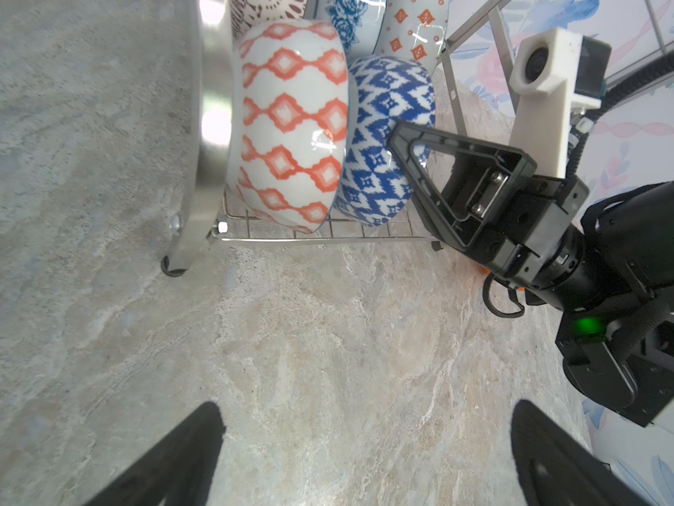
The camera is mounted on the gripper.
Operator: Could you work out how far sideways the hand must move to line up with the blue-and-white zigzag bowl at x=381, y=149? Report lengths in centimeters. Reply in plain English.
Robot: 0.8 centimeters right, approximately.
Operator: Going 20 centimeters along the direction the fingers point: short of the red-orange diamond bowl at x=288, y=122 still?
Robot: No.
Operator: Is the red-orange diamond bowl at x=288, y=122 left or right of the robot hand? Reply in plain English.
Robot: Pretty sure it's left.
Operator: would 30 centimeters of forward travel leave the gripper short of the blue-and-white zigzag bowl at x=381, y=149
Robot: No.
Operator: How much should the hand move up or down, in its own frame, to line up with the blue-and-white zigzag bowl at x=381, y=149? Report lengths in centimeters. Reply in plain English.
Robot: The gripper should go 5.4 centimeters up.
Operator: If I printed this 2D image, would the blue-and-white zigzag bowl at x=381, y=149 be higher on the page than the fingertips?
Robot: Yes.
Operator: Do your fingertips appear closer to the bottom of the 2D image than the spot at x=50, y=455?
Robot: No.
